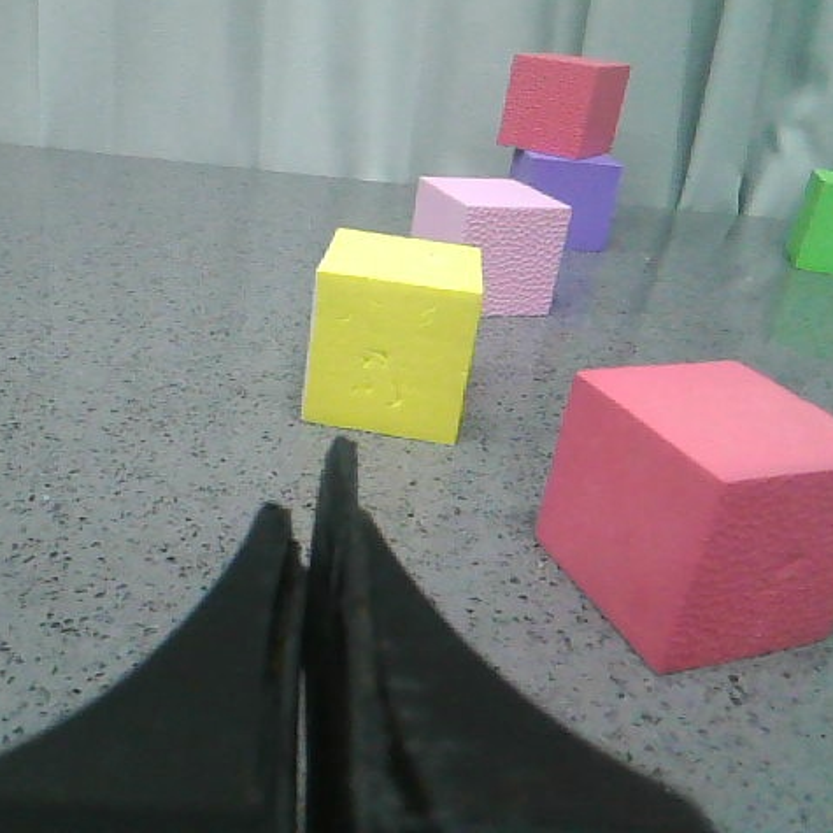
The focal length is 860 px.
teleop here, will the yellow foam cube at 397,299 fit between the pads at 110 millimeters open? Answer yes or no.
Answer: Yes
If I'm looking through this camera, how far away is the yellow foam cube at 397,299? (Unit: millimetres)
Answer: 303 millimeters
